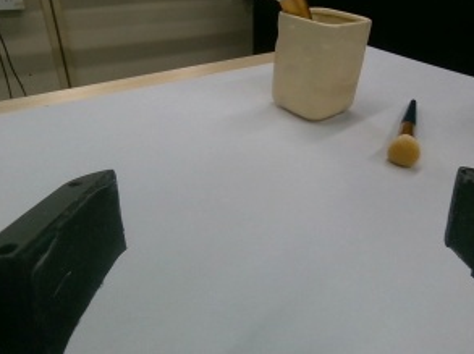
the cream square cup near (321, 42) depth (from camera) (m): 0.35
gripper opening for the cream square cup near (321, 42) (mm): 96
